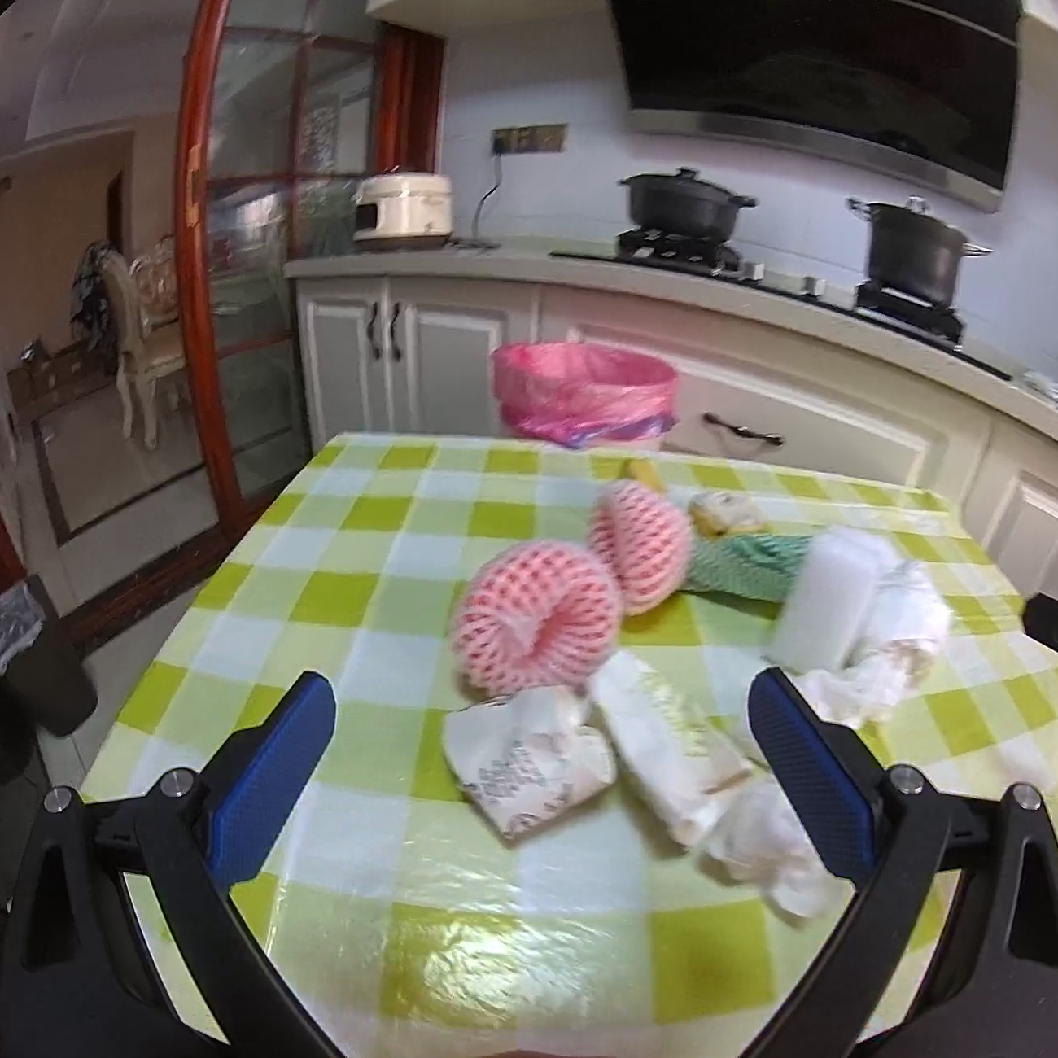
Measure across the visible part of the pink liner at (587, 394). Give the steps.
Real size ~ 22.9 cm
Endpoints: (493, 393), (675, 395)
Apparent size = sqrt((675 - 493)**2 + (395 - 393)**2) = 182 px
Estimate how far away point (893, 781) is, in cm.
6.3
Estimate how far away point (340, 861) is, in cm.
18.5
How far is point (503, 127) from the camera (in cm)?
115.1
